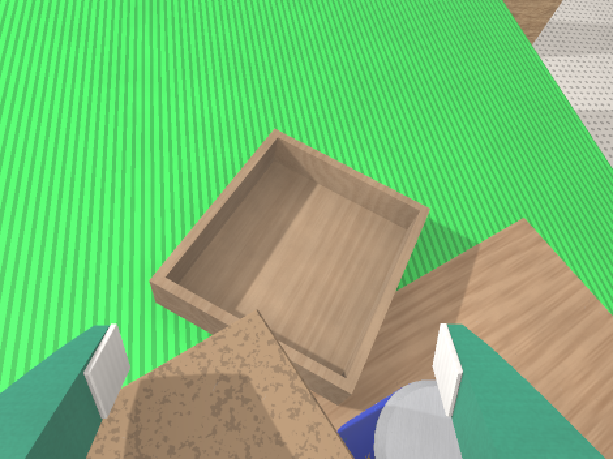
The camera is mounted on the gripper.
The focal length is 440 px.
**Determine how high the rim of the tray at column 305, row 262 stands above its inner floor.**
3.3 cm

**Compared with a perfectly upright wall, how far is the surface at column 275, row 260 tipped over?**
90 degrees

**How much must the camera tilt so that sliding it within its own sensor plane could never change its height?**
32 degrees

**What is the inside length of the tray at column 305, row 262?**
16.0 cm

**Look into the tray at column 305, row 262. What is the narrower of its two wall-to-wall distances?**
14.2 cm

